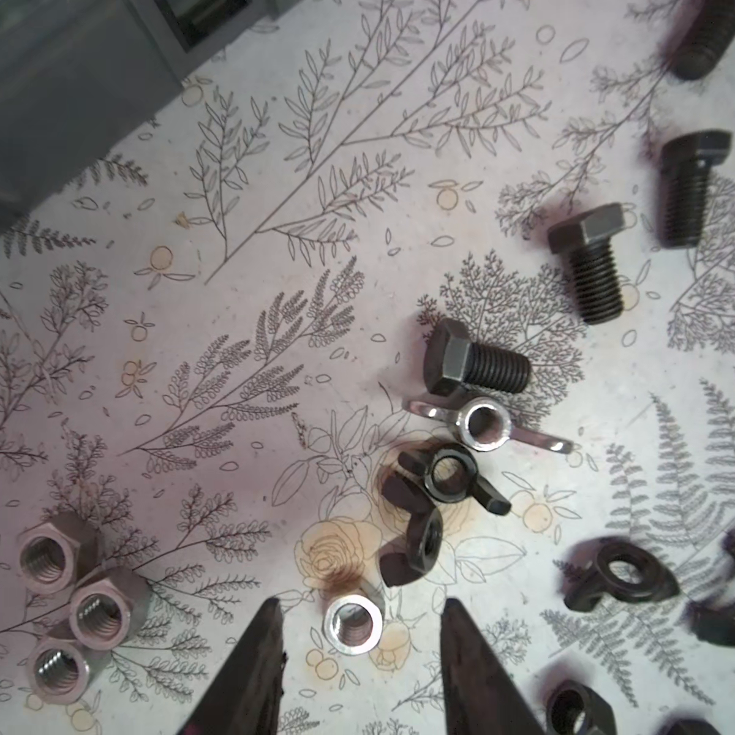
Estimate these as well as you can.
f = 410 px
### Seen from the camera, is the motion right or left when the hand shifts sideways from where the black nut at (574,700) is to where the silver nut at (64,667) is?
left

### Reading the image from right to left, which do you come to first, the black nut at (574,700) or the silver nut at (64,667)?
the black nut

